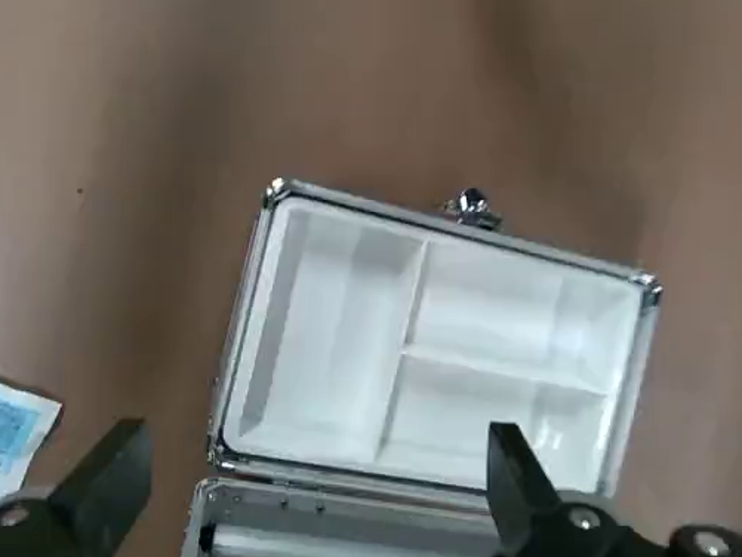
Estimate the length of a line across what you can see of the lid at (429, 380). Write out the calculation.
Actual size ≈ 15.5 cm
Endpoints: (402, 494), (466, 226)
Size in the image = sqrt((466 - 402)^2 + (494 - 226)^2) = 276 px
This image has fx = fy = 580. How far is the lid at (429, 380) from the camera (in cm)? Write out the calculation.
Distance from the camera = focal length * actual size / size in the image = 580 * 15.5 / 276 = 32.6 cm
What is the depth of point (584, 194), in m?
0.472
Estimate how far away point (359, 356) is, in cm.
35.2
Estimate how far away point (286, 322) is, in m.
0.339
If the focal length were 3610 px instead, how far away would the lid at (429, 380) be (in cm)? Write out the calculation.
Distance from the camera = focal length * actual size / size in the image = 3610 * 15.5 / 276 = 202.7 cm
